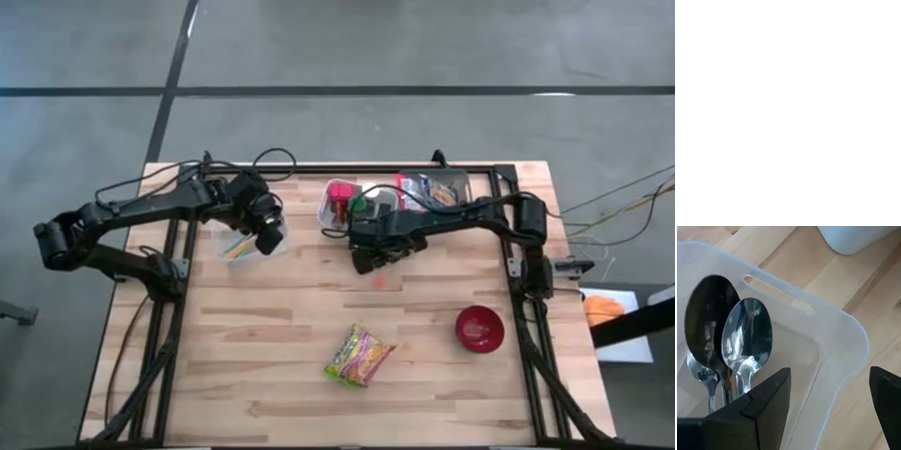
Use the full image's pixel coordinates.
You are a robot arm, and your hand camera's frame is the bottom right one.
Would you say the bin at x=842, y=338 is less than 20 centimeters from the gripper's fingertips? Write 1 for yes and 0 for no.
1
